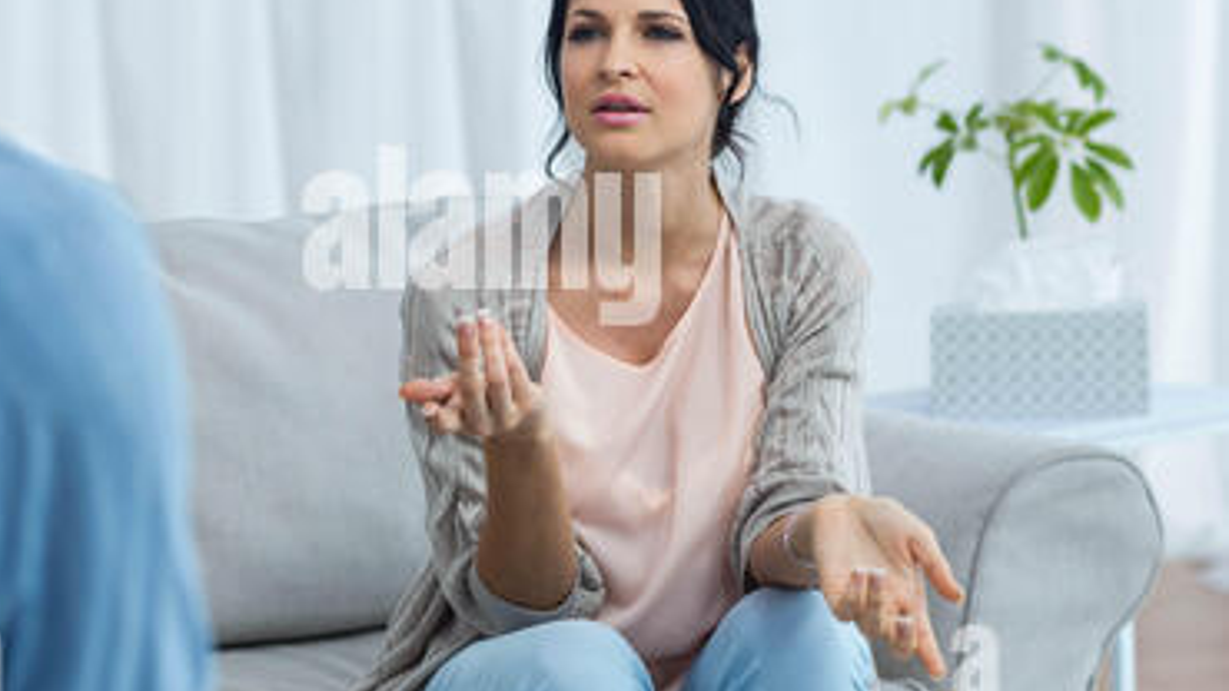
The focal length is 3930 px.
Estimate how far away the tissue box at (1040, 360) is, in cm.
405.7
